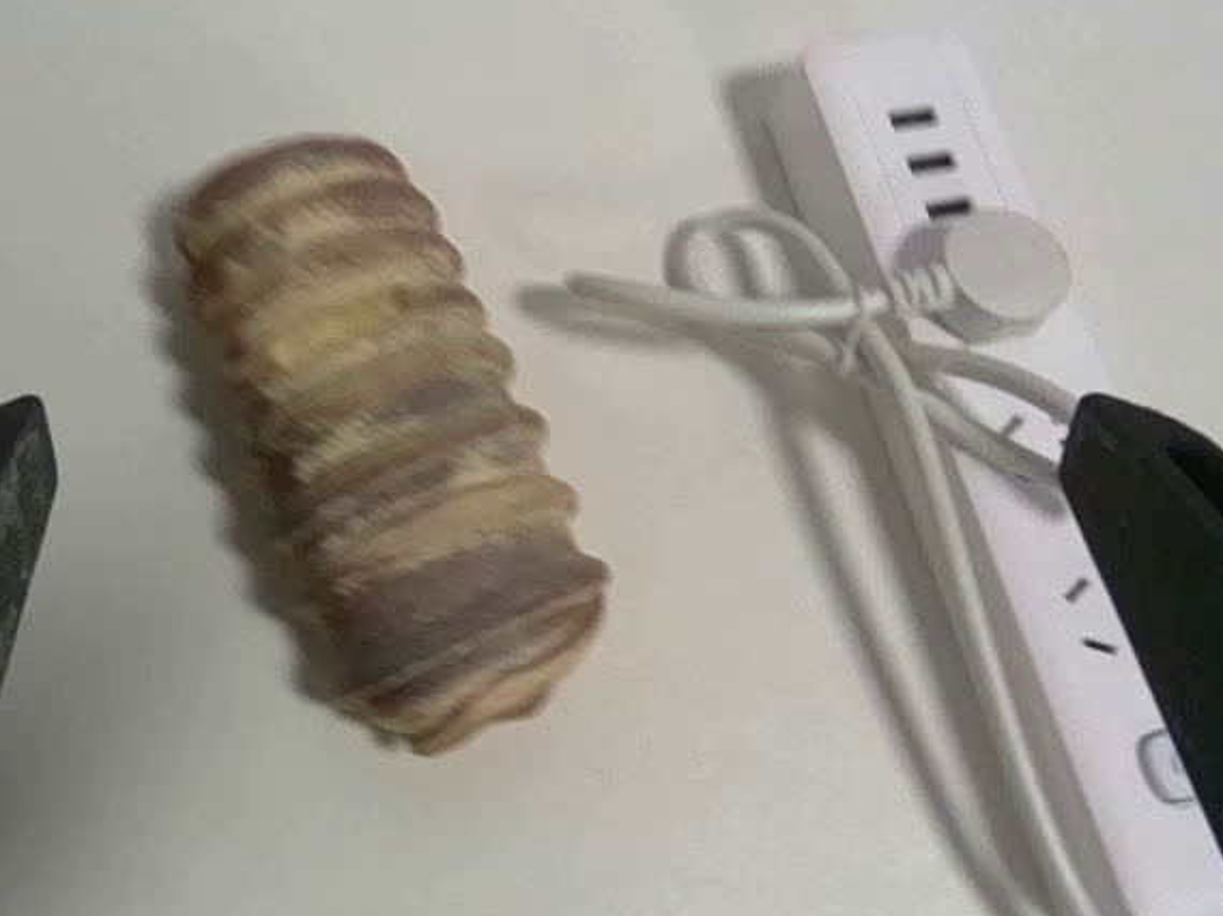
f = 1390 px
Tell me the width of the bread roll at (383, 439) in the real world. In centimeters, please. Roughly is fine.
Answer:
8
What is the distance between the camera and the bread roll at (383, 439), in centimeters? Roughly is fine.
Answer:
31
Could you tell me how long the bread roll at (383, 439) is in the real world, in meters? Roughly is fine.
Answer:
0.15
